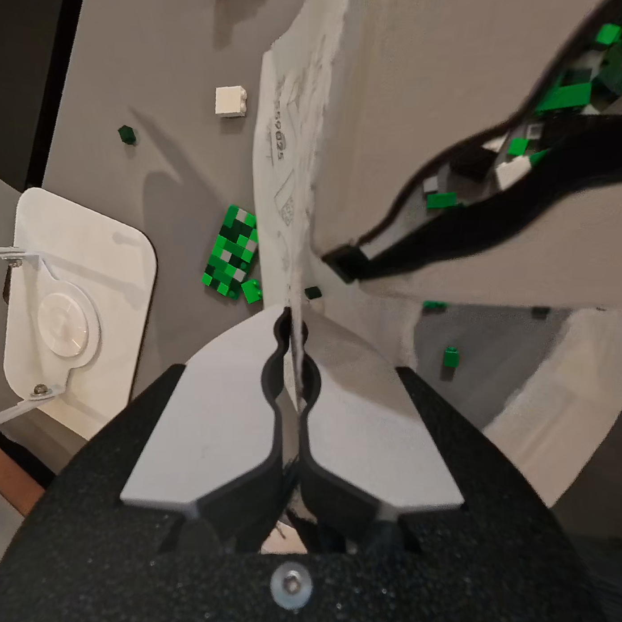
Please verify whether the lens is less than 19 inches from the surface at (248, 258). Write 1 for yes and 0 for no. 1
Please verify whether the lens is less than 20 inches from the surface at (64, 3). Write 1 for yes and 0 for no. 1
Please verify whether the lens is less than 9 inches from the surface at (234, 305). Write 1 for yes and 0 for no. 0
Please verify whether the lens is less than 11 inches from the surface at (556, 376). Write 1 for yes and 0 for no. 1
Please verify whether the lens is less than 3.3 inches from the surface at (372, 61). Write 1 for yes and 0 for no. 1
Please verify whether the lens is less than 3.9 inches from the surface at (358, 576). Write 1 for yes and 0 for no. 1
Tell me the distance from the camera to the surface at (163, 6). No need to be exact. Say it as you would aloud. eleven inches
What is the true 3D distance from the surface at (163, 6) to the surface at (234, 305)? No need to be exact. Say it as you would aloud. nine inches
